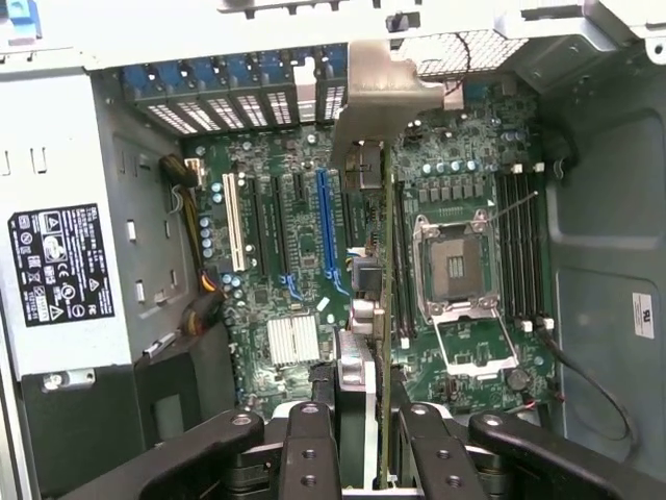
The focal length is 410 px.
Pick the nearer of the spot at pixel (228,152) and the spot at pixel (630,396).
The spot at pixel (630,396).
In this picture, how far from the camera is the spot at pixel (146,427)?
9.3 inches.
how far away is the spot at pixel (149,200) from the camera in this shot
11.2 inches.
